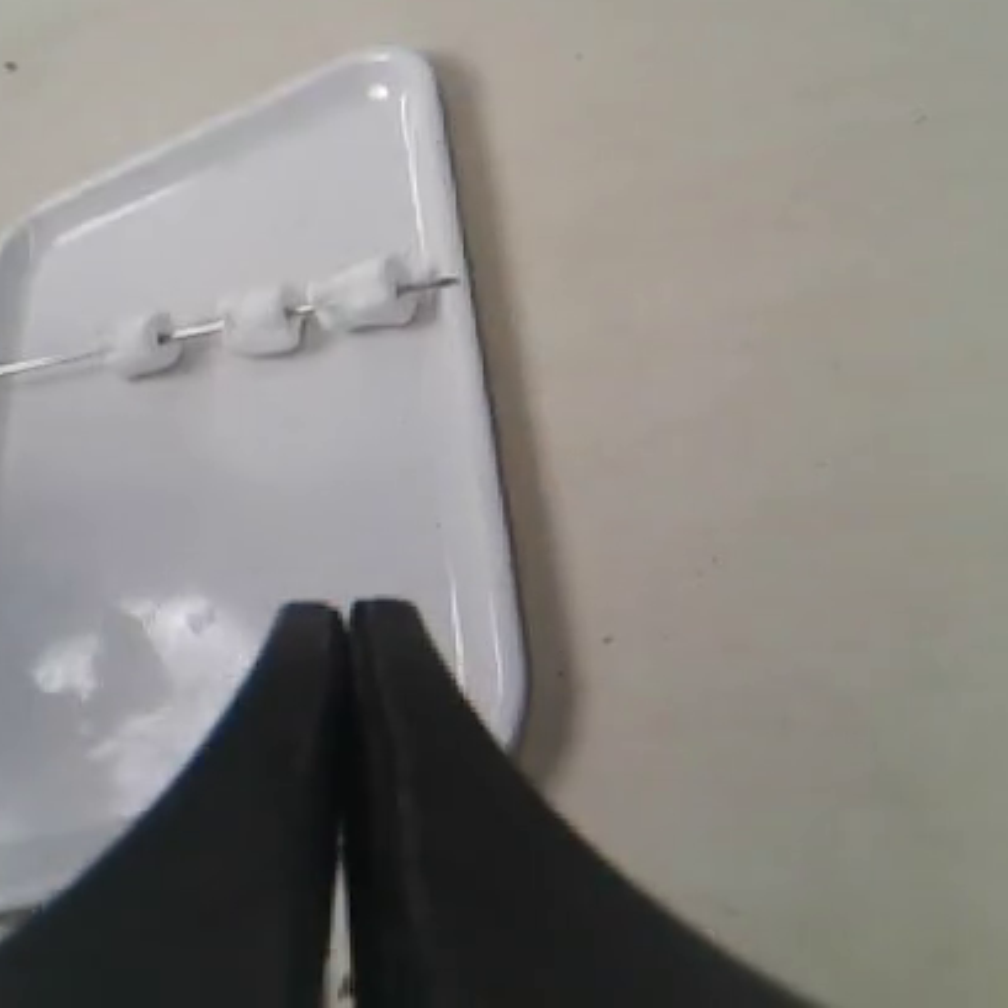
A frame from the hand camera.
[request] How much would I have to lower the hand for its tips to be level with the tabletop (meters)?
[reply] 0.156 m
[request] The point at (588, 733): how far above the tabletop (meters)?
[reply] 0.000 m
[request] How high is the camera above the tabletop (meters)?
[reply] 0.257 m
